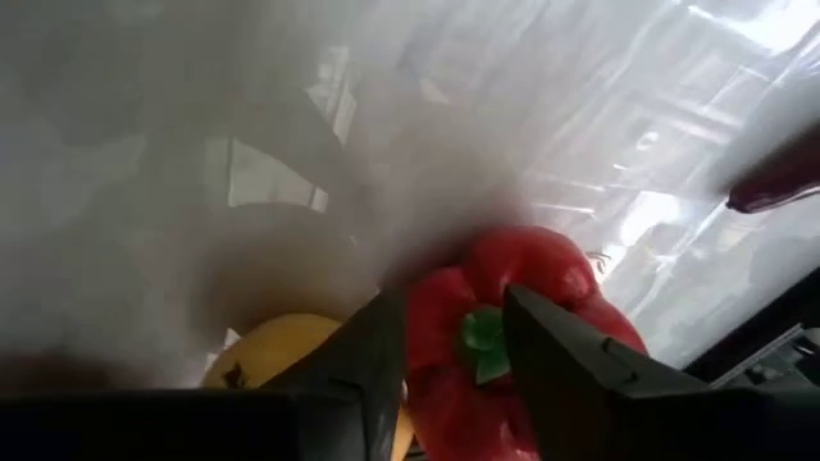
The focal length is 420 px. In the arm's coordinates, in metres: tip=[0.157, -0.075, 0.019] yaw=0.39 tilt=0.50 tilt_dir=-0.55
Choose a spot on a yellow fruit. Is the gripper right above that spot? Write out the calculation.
Yellow fruit: at (276, 352)
Spot straight below the gripper: (417, 225)
Gap right in the image ≈ -0.048 m
Gap up in the image ≈ -0.013 m
Image right, in the arm's axes = (cos(yaw), sin(yaw)) = (cos(0.39), sin(0.39)) = (0.925, 0.380)
Image up, in the arm's axes = (-sin(yaw), cos(yaw)) = (-0.380, 0.925)
Move = gap right × image right + gap up × image up = -0.048 × (0.925, 0.380) + (-0.013) × (-0.380, 0.925) = (-0.039, -0.030) m
Target = tip + move = (0.157, -0.075) + (-0.039, -0.030) = (0.118, -0.105) m
Length of the move = √((-0.039)² + (-0.030)²) = 0.049 m
Lined up (within 0.02 m)? 0.049 ≥ 0.02, so no
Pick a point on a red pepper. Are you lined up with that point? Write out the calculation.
Red pepper: at (442, 365)
Spot straight below the gripper: (417, 225)
Gap right in the image ≈ -0.004 m
Gap up in the image ≈ -0.021 m
Image right, in the arm's axes = (cos(yaw), sin(yaw)) = (cos(0.39), sin(0.39)) = (0.925, 0.380)
Image up, in the arm's axes = (-sin(yaw), cos(yaw)) = (-0.380, 0.925)
Move = gap right × image right + gap up × image up = -0.004 × (0.925, 0.380) + (-0.021) × (-0.380, 0.925) = (0.004, -0.021) m
Target = tip + move = (0.157, -0.075) + (0.004, -0.021) = (0.161, -0.096) m
Length of the move = √(0.004² + (-0.021)²) = 0.021 m
Lined up (within 0.02 m)? 0.021 ≥ 0.02, so no
